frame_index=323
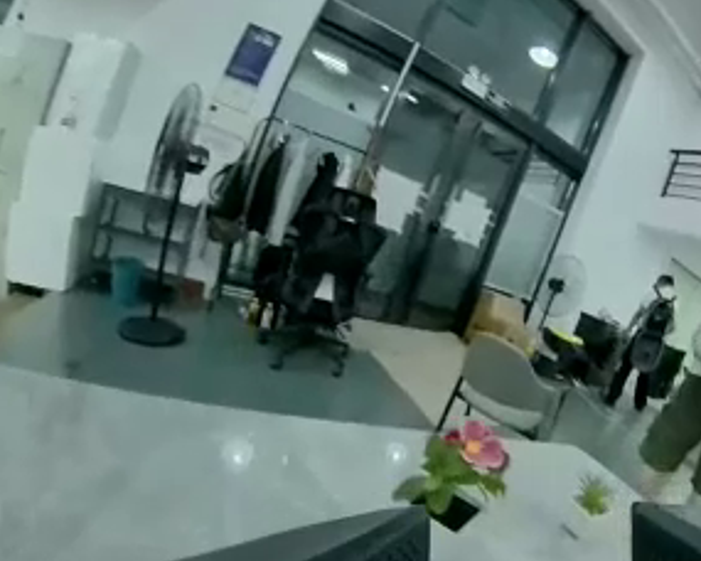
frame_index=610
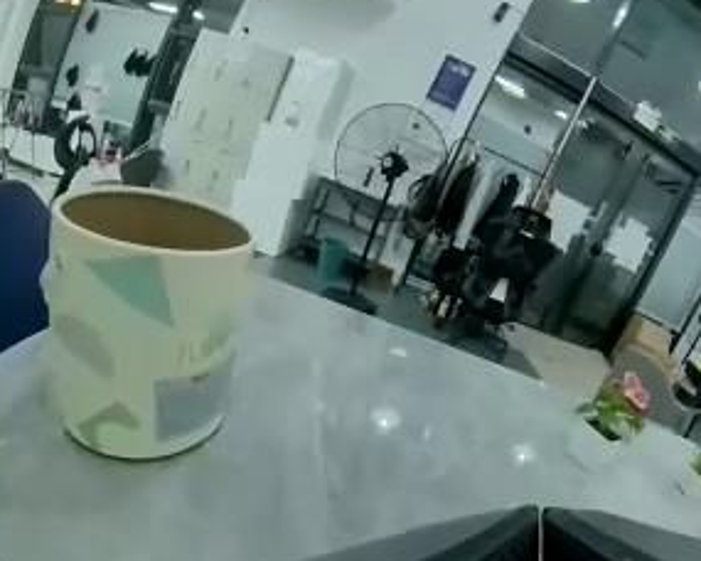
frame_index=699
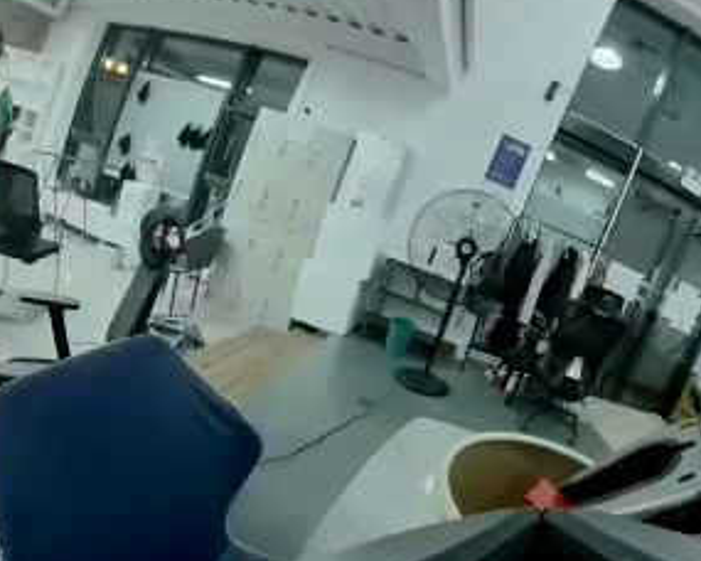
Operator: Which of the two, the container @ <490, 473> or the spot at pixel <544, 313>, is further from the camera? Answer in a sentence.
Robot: The spot at pixel <544, 313> is deeper.
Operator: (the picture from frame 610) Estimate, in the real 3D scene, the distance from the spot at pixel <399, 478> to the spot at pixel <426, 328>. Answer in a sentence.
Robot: The distance is about 259cm.
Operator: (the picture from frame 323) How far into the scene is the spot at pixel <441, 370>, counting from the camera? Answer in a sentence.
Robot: I'd say 306cm.
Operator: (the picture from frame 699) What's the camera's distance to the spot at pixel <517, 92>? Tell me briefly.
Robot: Estimated at 316cm.
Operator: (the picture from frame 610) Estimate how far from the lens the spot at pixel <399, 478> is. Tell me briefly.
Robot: Roughly 38cm from the viewpoint.
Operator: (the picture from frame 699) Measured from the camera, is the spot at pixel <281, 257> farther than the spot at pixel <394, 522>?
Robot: Yes.
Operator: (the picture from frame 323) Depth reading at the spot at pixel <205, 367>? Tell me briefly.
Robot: About 223cm.
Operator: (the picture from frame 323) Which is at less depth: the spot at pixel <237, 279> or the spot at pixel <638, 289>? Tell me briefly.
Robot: The spot at pixel <237, 279>, by the look of it.
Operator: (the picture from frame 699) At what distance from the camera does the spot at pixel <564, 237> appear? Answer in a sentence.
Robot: That's 331cm.
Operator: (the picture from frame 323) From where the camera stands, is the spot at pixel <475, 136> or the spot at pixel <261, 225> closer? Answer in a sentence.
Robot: The spot at pixel <261, 225> is closer.
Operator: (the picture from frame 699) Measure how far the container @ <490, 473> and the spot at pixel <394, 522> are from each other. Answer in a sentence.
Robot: It comes to 18cm.
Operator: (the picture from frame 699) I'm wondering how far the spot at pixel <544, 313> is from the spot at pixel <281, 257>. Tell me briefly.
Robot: Roughly 237cm.
